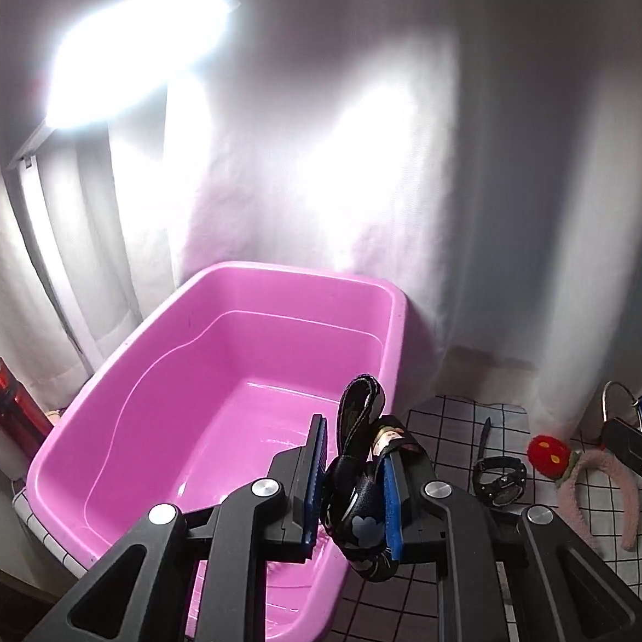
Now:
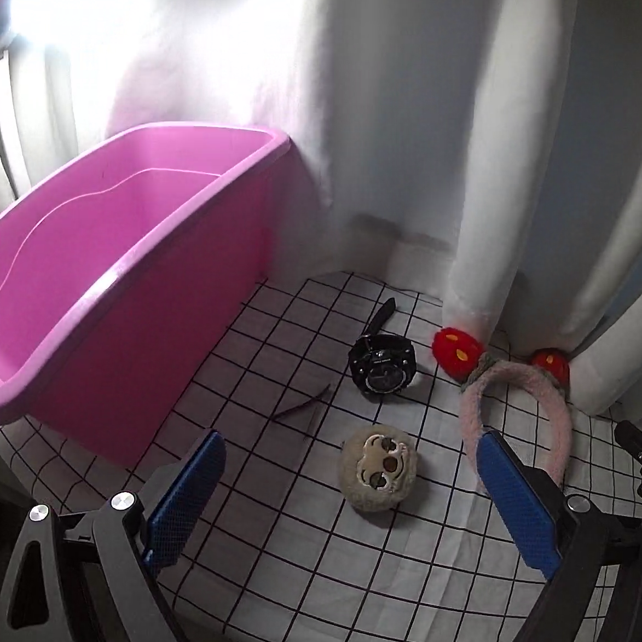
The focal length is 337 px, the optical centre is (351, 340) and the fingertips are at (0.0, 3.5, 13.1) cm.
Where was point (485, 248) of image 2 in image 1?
[575, 374]
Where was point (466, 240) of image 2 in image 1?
[555, 365]
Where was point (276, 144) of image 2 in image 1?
[401, 304]
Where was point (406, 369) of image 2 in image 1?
[522, 484]
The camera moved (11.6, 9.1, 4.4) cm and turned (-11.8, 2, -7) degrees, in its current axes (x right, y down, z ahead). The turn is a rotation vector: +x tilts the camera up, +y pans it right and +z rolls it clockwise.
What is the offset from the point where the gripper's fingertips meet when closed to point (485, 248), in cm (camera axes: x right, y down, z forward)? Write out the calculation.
Match in image 1: (575, 374)
Lens distortion: too large to triangulate
Estimated depth ≈ 28.8 cm
Right of the camera ≈ 12.5 cm
Down from the camera ≈ -8.6 cm
Offset = (right, down, depth) − fingertips = (12.5, -8.6, 28.8) − (0.0, 3.5, 13.1) = (12.5, -12.1, 15.7) cm
Between the fingers? no
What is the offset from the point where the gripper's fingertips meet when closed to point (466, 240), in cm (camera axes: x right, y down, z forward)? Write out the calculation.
Match in image 1: (555, 365)
Lens distortion: too large to triangulate
Estimated depth ≈ 31.1 cm
Right of the camera ≈ 11.4 cm
Down from the camera ≈ -10.0 cm
Offset = (right, down, depth) − fingertips = (11.4, -10.0, 31.1) − (0.0, 3.5, 13.1) = (11.4, -13.5, 18.0) cm
Between the fingers? no
